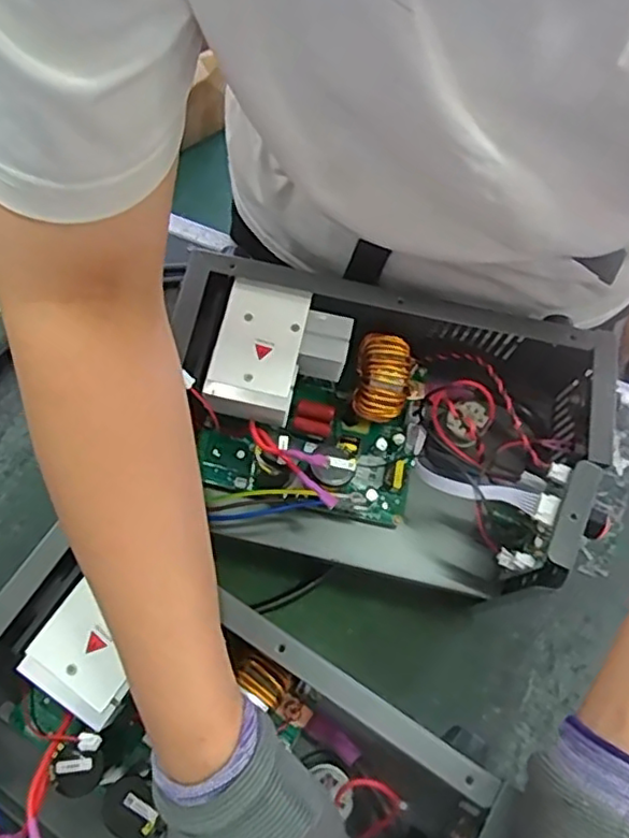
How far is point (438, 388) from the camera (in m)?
0.390
